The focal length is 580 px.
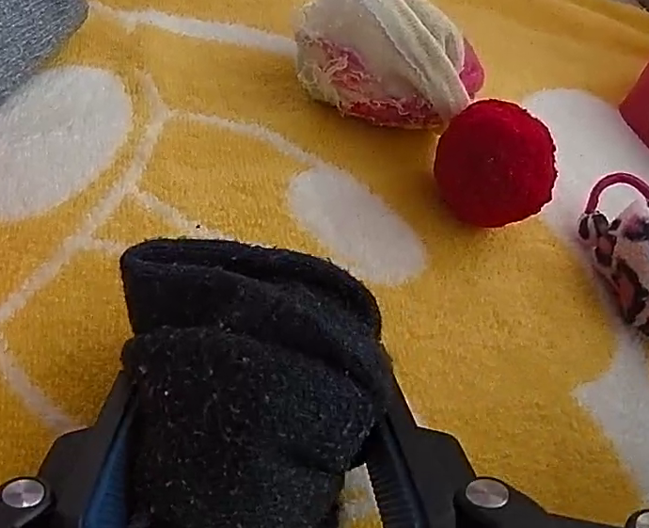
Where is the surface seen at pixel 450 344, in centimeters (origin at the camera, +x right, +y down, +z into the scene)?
(3.5, 2.3, 15.9)

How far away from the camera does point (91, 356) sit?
0.127 meters

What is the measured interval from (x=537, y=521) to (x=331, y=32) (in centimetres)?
15.6

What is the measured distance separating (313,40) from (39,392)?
0.137m

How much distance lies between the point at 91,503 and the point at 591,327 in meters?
0.162

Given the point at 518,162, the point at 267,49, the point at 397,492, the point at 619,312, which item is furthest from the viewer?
the point at 267,49

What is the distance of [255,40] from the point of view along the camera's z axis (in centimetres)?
22.0

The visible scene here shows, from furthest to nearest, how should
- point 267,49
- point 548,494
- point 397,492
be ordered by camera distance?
point 267,49 > point 548,494 > point 397,492

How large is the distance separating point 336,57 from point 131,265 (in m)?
0.111

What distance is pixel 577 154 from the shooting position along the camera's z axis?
9.44 inches

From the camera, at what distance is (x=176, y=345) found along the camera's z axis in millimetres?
91

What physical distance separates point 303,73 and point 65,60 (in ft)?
0.284

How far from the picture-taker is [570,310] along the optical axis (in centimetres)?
18.1

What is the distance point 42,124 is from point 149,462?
0.410ft

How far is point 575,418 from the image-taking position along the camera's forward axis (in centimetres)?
15.6

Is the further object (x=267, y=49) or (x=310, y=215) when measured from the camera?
(x=267, y=49)

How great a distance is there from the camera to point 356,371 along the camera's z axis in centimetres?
9.7

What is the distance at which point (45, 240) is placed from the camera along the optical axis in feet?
0.463

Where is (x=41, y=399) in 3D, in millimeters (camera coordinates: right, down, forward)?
(-63, 32, 117)

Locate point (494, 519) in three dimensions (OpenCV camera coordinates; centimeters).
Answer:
(2.5, 3.6, 7.5)

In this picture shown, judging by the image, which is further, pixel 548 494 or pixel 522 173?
pixel 522 173

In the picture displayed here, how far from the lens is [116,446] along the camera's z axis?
8.6 cm
